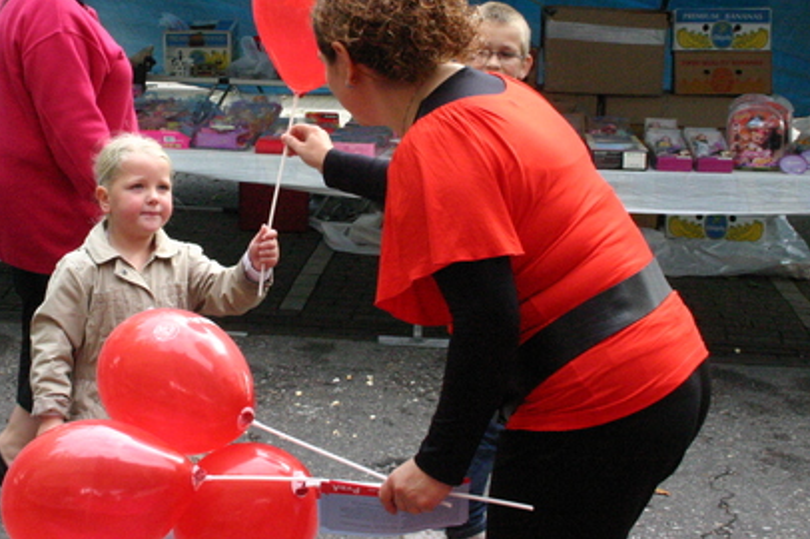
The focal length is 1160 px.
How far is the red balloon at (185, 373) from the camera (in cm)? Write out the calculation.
Edges: (97, 381), (254, 382)
Real span ≈ 27.9 cm
Apparent span = √((254 - 97)² + (382 - 381)²) = 157 px
Depth = focal length · real span / apparent span = 1160 · 27.9 / 157 = 206.1 cm
